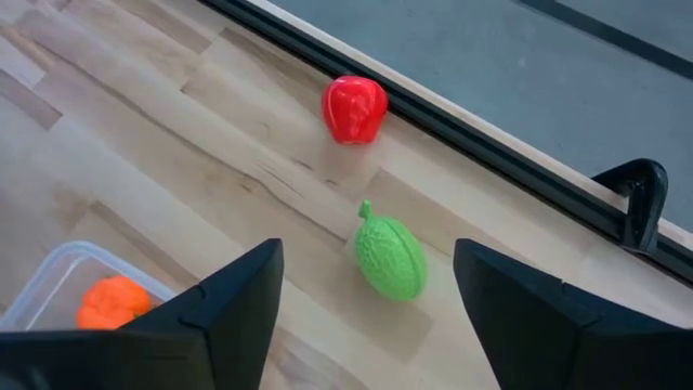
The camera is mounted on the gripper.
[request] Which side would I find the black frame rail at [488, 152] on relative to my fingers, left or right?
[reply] right
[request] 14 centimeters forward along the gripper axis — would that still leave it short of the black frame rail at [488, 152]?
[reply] yep
